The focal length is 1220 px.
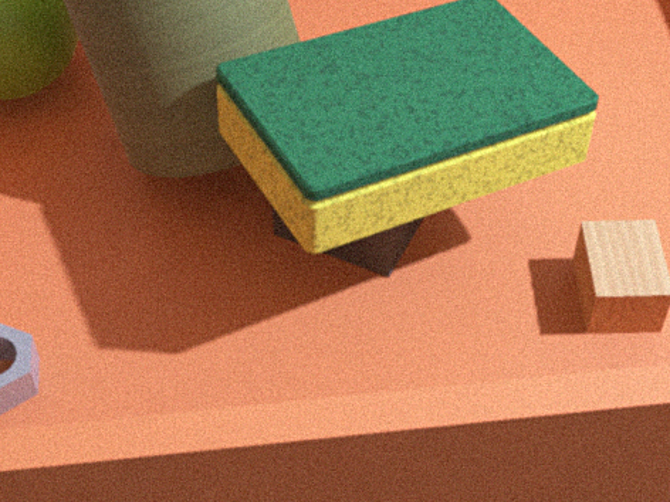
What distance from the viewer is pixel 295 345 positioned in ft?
1.39

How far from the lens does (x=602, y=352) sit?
0.42 metres

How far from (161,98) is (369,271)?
9.6 cm

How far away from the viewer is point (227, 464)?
32.0cm

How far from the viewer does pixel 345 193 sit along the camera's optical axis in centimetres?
37.1

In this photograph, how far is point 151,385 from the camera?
412mm

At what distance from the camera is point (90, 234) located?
0.46 metres

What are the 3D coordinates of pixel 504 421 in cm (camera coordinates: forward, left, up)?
(32.0, -4.5, -4.5)

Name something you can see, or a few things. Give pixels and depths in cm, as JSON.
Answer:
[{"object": "block", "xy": [622, 277], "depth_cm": 41.4}, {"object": "sponge", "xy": [402, 118], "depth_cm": 38.7}]

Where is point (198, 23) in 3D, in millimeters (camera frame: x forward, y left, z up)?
(407, 45, 75)

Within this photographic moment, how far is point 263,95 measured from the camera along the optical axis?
15.50 inches

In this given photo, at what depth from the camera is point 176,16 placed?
0.41 metres
